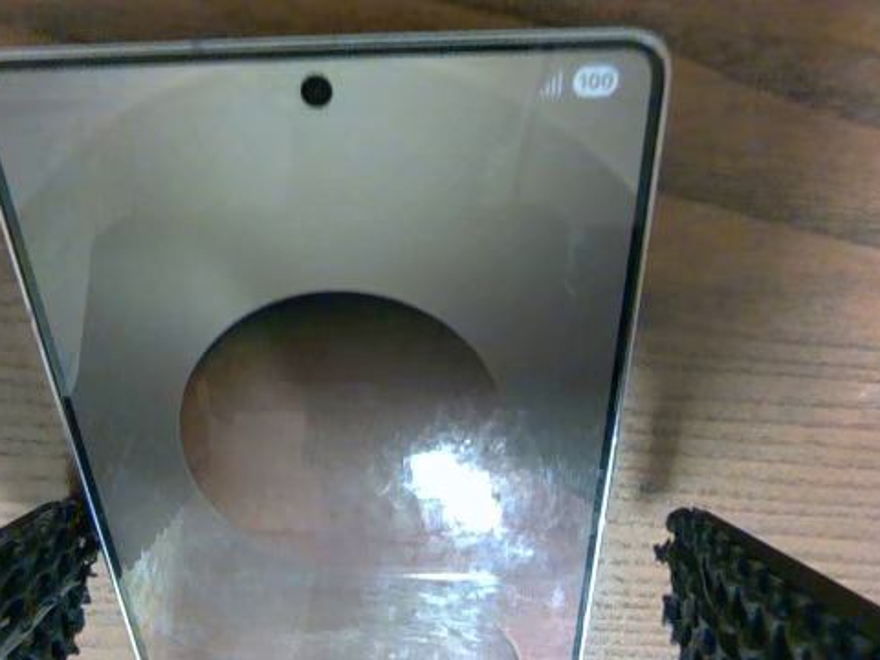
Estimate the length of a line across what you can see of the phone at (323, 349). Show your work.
Real span ≈ 8.2 cm
Edges: (42, 357), (630, 342)
Span in pixels = √((630 - 42)² + (357 - 342)²) = 588 px
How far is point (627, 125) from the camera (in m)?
0.07
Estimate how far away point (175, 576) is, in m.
0.10
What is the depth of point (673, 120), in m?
0.08
